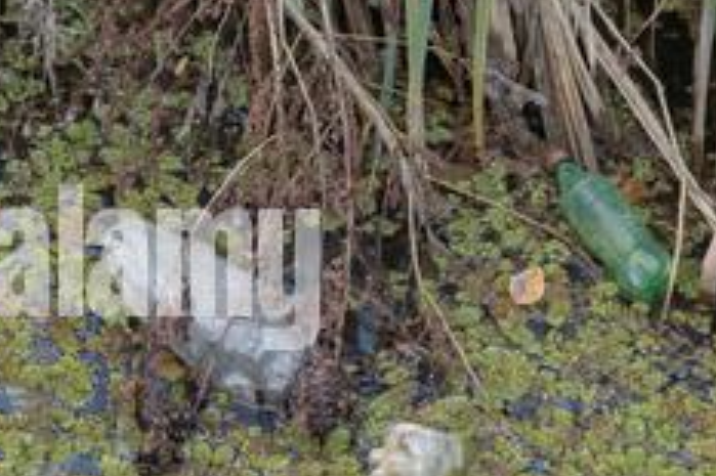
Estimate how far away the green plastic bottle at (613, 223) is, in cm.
262.7
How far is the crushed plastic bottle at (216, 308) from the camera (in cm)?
246.5
